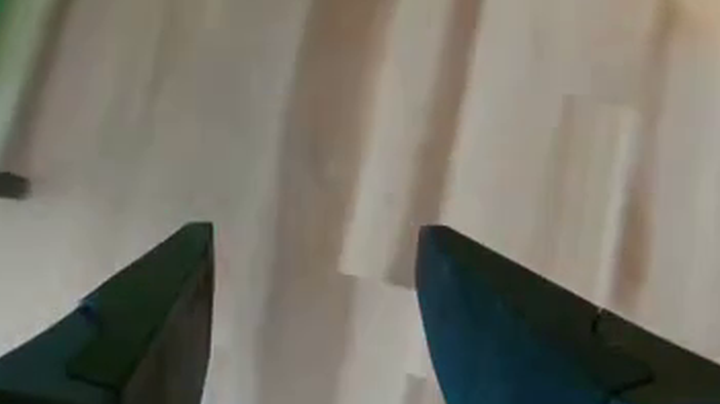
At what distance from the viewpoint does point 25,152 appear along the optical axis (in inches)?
12.34

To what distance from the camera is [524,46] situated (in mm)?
349

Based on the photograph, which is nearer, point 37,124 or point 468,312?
point 468,312

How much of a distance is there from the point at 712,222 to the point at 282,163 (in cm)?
21.6

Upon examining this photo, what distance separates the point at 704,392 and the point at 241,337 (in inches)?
10.99

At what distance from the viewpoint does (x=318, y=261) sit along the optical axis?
331 millimetres

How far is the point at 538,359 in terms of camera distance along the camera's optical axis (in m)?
0.075

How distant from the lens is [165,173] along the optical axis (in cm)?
32.3

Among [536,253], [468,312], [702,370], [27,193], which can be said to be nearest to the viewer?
[702,370]

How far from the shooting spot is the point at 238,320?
325 mm

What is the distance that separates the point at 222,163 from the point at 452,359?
24.7 centimetres

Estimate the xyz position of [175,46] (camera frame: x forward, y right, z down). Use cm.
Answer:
(32.5, -9.4, -7.9)

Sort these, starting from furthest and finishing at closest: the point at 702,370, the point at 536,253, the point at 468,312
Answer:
the point at 536,253 → the point at 468,312 → the point at 702,370

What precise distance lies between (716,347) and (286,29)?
0.263 meters

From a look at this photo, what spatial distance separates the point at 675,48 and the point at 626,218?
0.092 meters

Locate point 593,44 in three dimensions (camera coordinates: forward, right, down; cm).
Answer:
(35.3, 11.8, -8.2)

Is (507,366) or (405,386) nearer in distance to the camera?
(507,366)

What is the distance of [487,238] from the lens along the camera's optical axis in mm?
343

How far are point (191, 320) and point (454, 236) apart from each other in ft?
0.137

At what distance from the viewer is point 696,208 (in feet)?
1.170

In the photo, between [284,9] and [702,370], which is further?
[284,9]

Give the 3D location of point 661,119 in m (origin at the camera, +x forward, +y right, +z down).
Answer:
(0.356, 0.151, -0.043)

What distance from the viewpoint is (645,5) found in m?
0.358
